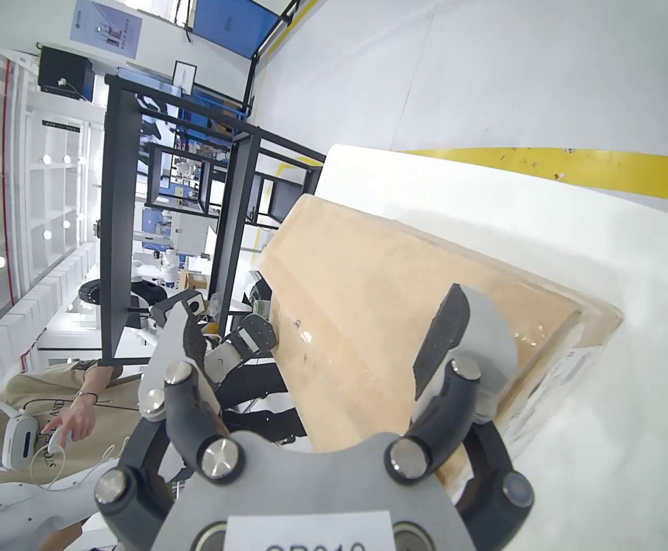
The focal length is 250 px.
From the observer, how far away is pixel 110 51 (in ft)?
7.425

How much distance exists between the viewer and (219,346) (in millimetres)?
347

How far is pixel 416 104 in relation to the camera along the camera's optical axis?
1.177m

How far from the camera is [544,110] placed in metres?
0.748

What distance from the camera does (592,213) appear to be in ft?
0.667

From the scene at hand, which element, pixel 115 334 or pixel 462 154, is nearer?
pixel 115 334

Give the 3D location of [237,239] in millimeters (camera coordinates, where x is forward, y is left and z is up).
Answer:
(768, 288, 100)

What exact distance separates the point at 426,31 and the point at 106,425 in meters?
2.111

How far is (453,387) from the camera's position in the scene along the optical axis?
6.7 cm

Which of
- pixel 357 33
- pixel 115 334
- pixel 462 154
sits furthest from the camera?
pixel 357 33

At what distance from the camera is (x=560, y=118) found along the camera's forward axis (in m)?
0.712

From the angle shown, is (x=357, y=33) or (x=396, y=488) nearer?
(x=396, y=488)

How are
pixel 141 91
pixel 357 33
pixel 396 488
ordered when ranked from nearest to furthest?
pixel 396 488 < pixel 141 91 < pixel 357 33

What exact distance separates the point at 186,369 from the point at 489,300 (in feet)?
0.331

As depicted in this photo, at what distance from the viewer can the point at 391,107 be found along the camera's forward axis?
1303mm

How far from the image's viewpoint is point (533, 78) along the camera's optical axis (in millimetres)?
779

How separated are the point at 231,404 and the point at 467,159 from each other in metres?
1.340

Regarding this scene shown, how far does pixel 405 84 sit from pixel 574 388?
1.496 meters

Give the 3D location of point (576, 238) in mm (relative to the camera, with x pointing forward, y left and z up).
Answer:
(211, -217, 30)

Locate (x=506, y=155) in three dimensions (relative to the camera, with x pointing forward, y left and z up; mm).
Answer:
(836, -603, 405)

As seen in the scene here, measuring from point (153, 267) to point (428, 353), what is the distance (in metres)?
1.841

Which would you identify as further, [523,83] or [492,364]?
[523,83]

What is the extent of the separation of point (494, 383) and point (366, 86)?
1.842 metres
